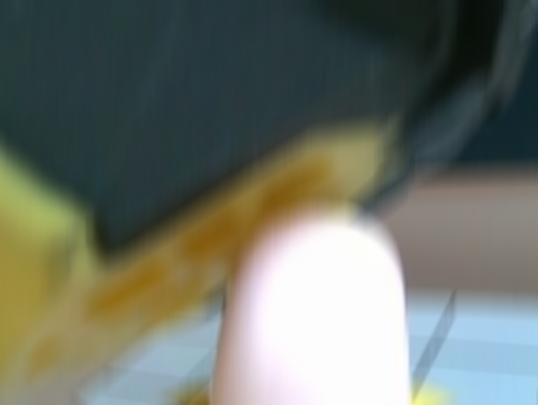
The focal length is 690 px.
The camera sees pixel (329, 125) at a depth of 2.8 inches.
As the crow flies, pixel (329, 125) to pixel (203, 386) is 23.3 inches.
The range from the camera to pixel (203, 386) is 24.9 inches.
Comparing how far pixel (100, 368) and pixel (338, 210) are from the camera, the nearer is pixel (338, 210).
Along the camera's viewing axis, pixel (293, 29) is 2.7 inches out.
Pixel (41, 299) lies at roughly 2.9 inches from the camera.
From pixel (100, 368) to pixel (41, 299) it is 25.9 inches.
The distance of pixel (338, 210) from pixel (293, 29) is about 1.4 inches.
